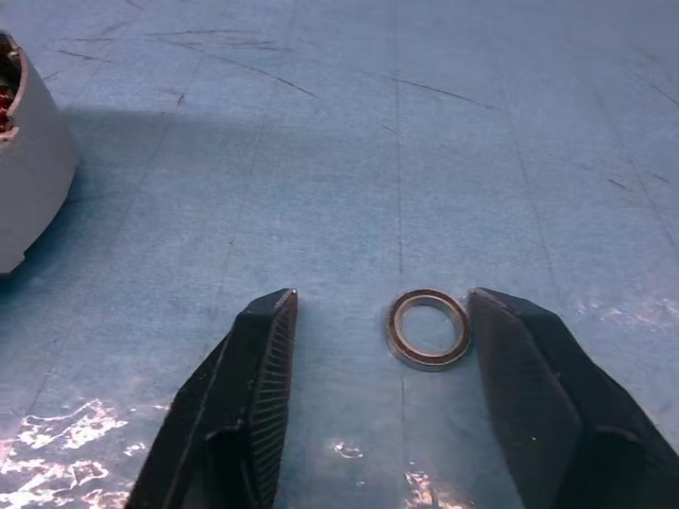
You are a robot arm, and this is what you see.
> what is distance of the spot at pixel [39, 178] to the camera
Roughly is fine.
Somewhere near 10 cm.
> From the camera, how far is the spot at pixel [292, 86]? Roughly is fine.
It's 17 cm away.
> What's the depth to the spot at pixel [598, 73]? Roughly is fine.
It's about 18 cm away.
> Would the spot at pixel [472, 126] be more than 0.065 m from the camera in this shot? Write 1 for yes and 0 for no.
1
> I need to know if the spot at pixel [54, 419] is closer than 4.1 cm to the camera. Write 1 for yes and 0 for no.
0
